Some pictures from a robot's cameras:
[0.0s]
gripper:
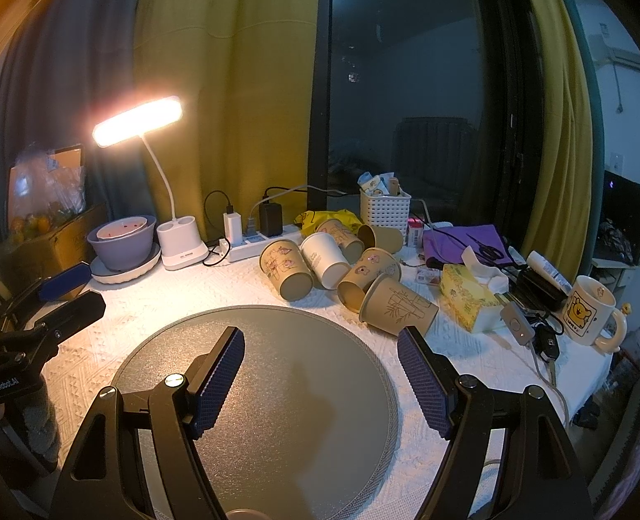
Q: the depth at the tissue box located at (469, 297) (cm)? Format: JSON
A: {"value_cm": 31.2}
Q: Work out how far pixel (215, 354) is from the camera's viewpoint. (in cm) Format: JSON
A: {"value_cm": 8.9}
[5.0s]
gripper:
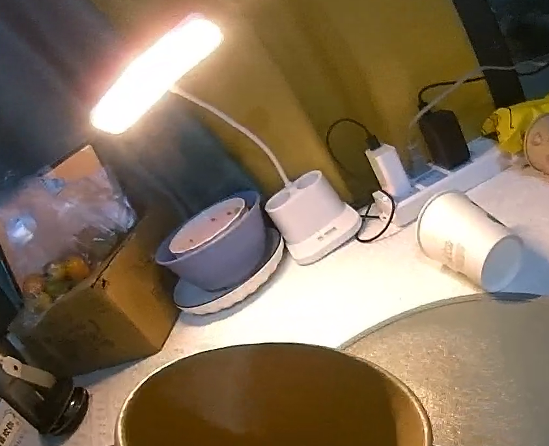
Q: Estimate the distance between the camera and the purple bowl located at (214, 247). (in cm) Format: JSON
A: {"value_cm": 47.9}
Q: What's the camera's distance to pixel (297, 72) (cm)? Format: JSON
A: {"value_cm": 48.7}
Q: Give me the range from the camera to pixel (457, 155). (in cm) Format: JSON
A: {"value_cm": 45.7}
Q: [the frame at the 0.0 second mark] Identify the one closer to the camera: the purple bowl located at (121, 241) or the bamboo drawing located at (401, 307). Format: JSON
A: {"value": "bamboo drawing"}
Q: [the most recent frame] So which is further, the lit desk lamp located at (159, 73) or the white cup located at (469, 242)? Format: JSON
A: {"value": "lit desk lamp"}
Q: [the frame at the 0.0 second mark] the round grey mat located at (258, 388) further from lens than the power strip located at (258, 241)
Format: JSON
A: {"value": false}
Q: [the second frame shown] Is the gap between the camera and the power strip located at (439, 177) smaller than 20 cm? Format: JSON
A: {"value": false}
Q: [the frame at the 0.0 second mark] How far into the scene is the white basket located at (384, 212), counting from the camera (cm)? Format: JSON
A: {"value_cm": 52.6}
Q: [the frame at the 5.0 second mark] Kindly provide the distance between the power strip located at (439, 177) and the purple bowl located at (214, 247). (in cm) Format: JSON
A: {"value_cm": 28.8}
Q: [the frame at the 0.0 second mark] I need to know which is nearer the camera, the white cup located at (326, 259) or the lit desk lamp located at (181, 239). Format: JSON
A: {"value": "white cup"}
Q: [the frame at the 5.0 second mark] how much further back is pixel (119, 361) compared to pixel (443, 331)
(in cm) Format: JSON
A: {"value_cm": 22.4}
